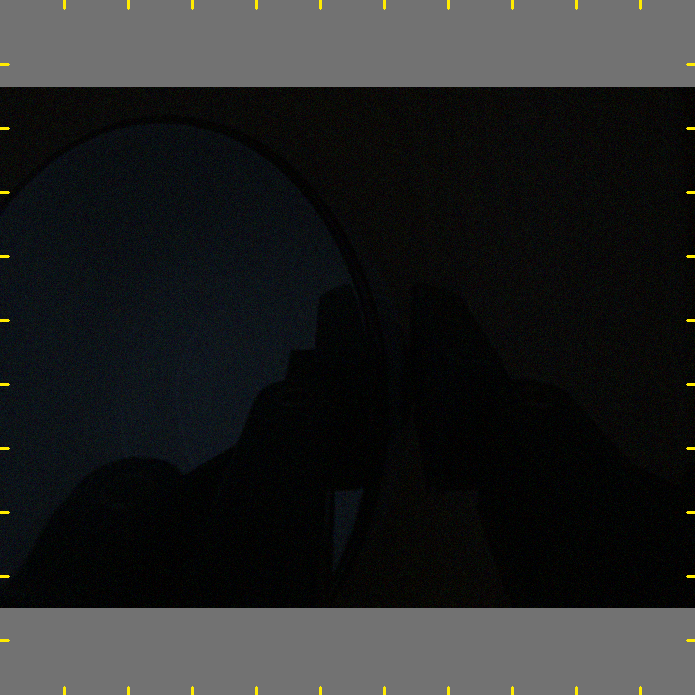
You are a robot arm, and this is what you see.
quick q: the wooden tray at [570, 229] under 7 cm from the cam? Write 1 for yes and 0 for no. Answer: 0
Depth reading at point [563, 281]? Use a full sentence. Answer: Point [563, 281] sits 16.0 cm from the camera.
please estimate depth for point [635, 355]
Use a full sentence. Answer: The distance from the camera to point [635, 355] is 15.6 cm.
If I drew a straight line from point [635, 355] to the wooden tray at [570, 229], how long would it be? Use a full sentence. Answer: The Euclidean distance from point [635, 355] to the wooden tray at [570, 229] measures 4.8 cm.
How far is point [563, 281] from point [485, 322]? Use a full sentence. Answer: Between point [563, 281] and point [485, 322], the distance is 3.0 cm.
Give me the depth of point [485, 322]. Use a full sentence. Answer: From the viewpoint of this photo, point [485, 322] is 16.0 cm away.
